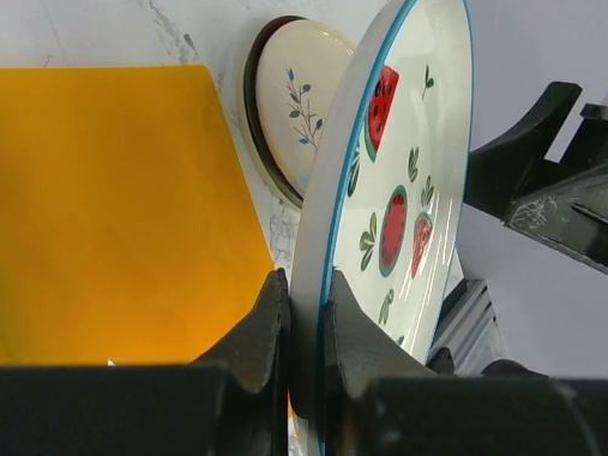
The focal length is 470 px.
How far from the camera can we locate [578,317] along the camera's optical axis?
2.420 ft

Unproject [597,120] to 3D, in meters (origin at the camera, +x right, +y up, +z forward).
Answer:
(0.190, 0.069, 0.295)

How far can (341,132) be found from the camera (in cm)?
11.6

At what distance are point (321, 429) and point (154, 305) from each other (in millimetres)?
247

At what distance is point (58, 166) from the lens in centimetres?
28.9

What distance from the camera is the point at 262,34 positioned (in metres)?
0.42

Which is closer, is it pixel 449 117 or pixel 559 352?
pixel 449 117

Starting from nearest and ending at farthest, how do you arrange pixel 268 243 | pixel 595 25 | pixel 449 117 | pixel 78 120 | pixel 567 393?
pixel 567 393, pixel 449 117, pixel 78 120, pixel 268 243, pixel 595 25

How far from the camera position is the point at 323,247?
110 mm

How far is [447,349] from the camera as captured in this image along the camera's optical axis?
2.121 feet

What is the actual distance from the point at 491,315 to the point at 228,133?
0.61m

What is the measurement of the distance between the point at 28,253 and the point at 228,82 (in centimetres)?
23.1

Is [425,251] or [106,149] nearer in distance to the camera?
[425,251]

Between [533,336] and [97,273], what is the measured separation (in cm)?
73.4

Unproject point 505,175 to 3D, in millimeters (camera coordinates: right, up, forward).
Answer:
(130, 34, 300)

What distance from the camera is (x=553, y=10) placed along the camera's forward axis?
2.068 ft

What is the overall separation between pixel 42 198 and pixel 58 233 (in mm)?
22

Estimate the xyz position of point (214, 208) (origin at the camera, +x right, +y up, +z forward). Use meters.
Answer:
(-0.074, 0.016, 0.389)

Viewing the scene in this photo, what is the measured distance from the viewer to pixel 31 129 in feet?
0.91

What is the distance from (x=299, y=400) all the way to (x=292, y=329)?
17 millimetres

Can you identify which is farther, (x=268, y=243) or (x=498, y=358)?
(x=498, y=358)

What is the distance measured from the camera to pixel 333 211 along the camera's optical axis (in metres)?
0.11

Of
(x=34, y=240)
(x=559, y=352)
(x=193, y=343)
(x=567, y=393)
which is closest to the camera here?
(x=567, y=393)
